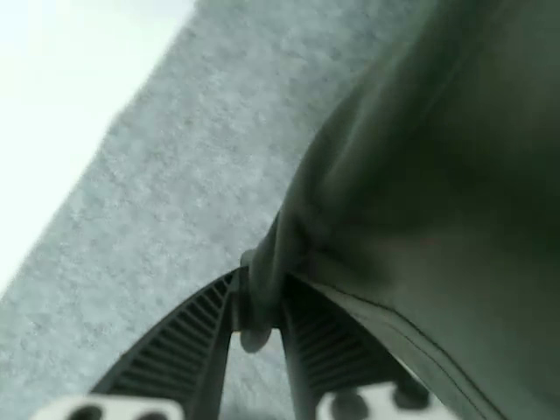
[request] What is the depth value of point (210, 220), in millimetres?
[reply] About 264mm.
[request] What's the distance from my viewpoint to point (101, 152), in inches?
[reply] About 12.3in.
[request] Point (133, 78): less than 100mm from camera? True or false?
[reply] False.
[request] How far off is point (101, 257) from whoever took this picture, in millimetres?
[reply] About 311mm.
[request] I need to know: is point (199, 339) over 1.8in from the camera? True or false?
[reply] True.
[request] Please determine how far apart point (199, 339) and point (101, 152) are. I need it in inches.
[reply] About 10.2in.
